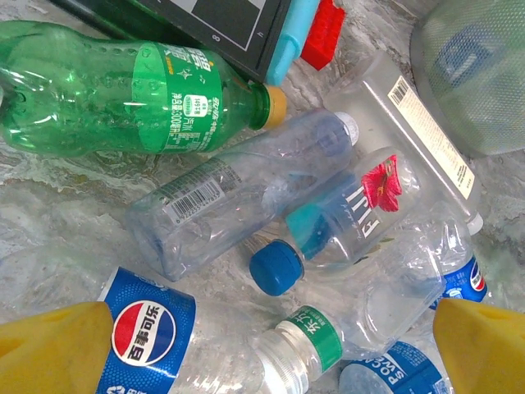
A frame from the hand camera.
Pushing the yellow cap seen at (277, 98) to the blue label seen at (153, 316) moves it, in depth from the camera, closer
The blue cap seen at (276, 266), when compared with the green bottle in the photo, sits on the right.
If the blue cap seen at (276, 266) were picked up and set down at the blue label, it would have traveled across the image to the left.
